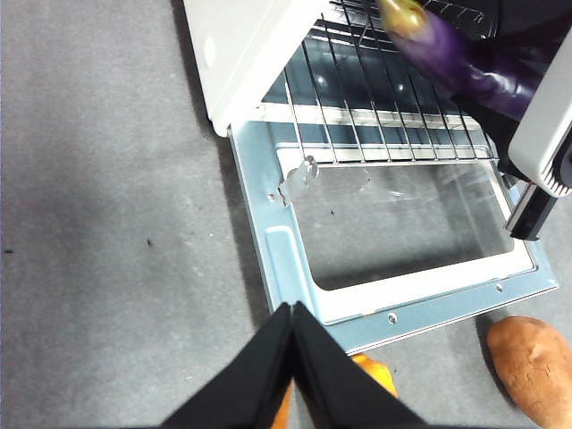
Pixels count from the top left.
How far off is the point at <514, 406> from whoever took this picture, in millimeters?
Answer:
Close to 358 millimeters.
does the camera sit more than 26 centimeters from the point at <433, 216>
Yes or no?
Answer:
Yes.
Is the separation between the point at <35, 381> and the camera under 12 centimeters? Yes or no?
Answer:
No.
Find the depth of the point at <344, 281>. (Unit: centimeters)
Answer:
Maybe 31.9 centimeters.
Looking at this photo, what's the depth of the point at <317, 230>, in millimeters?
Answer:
Roughly 325 millimeters.
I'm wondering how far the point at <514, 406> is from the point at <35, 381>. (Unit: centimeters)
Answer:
The distance is about 36.9 centimeters.
